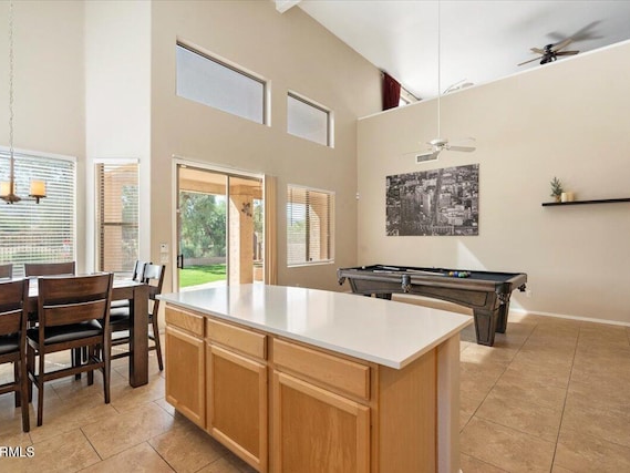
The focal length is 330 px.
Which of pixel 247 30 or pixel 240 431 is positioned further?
pixel 247 30

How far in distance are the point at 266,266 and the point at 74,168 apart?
3.10 metres

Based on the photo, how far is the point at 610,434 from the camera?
213 cm

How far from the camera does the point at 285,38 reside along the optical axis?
6.03 meters

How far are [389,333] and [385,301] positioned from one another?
656 millimetres

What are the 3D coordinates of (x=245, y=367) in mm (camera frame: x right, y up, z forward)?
(-360, -671, 1664)

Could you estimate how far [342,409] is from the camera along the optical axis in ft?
4.13

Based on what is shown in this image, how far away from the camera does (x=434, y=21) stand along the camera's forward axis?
607 centimetres

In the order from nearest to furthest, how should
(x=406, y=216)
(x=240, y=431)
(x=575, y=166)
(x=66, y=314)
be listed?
(x=240, y=431) → (x=66, y=314) → (x=575, y=166) → (x=406, y=216)

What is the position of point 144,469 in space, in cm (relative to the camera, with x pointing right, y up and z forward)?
(-94, -128, 178)

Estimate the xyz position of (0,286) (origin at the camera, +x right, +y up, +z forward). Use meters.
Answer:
(-2.00, -0.32, 2.03)

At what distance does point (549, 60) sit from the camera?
21.1 feet

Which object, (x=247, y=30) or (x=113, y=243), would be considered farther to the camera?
(x=247, y=30)

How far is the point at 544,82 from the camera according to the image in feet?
17.4

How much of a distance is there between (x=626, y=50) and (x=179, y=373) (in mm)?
6854

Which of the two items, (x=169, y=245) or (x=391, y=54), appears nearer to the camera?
(x=169, y=245)

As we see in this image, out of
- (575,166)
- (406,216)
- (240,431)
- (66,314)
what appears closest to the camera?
(240,431)

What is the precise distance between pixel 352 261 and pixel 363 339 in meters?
6.28

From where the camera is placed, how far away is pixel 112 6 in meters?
4.36

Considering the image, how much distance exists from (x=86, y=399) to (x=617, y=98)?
23.9ft

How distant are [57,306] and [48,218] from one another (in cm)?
257

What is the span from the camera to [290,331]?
4.72 ft

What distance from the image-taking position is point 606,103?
190 inches
